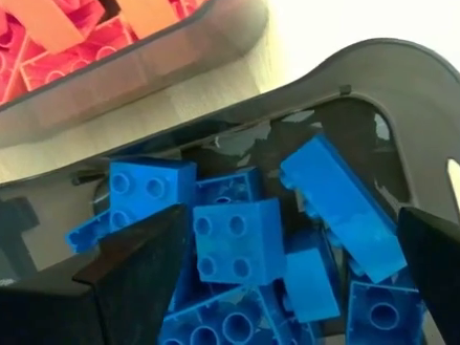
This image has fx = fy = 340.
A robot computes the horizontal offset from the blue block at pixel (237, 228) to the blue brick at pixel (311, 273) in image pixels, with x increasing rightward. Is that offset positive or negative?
positive
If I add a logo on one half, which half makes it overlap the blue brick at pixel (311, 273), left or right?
right
